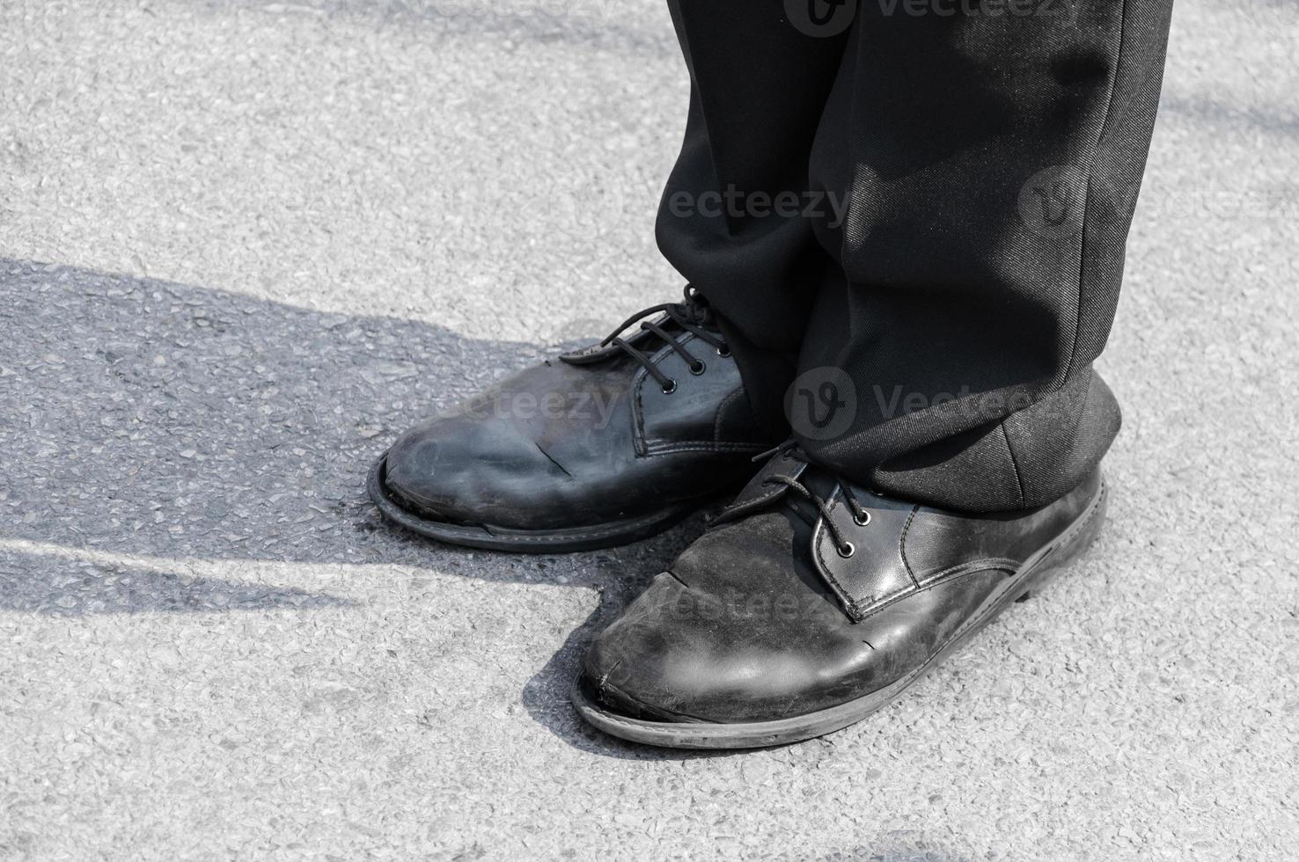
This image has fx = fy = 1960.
Depth to the shoe sole near (876, 698), please. 939 mm
Depth to the black leather shoe near (815, 610), please. 934 mm
Depth to the surface at (266, 514), please. 1041 mm
Depth to the surface at (352, 569), please. 1011 mm
